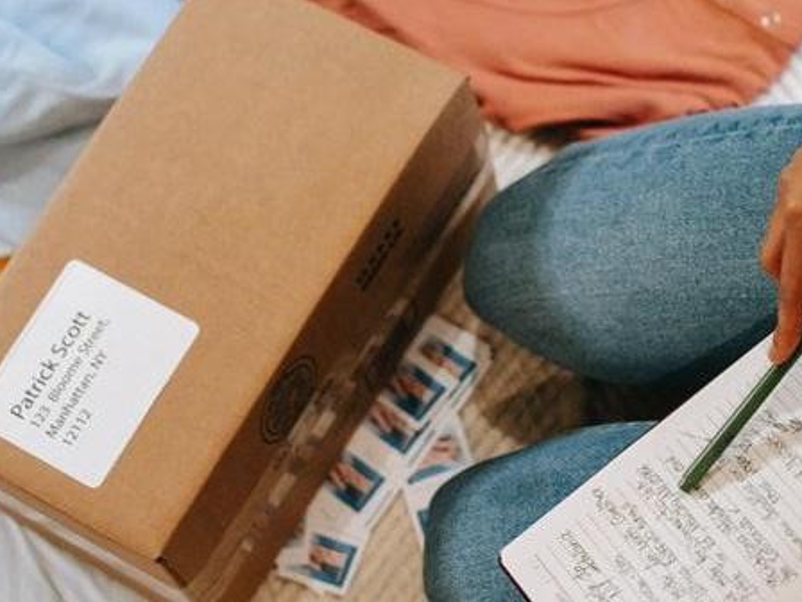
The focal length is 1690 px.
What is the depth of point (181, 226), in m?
0.881
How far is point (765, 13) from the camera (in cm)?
110.0
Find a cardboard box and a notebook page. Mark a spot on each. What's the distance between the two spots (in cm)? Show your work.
Cardboard box: pixel (215, 296), depth ≈ 87.5 cm
Notebook page: pixel (734, 527), depth ≈ 80.2 cm
Gap across the image ≈ 28.4 cm
Depth gap = 87.5 - 80.2 = 7.3 cm
Straight-line distance = sqrt(gap across the image^2 + depth gap^2) = sqrt(28.4^2 + 7.3^2) = 29.3 cm
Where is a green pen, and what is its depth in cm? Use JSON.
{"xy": [752, 402], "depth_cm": 79.9}
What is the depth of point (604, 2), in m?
1.098
